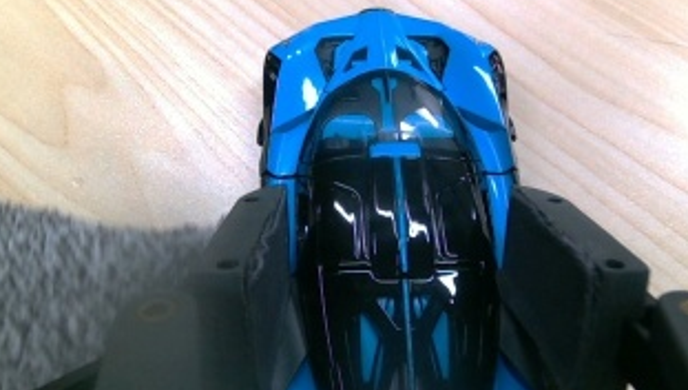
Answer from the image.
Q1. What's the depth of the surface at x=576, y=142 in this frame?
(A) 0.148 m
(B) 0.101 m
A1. (A)

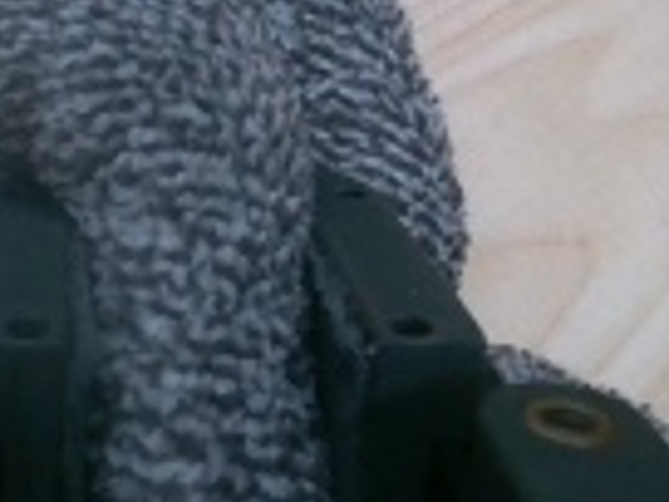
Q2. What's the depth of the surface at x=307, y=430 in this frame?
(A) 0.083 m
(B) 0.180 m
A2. (A)

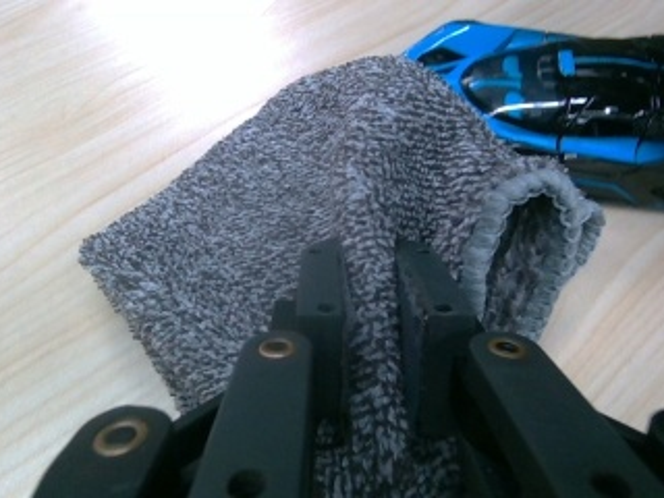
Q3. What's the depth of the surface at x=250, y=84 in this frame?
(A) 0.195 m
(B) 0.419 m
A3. (A)

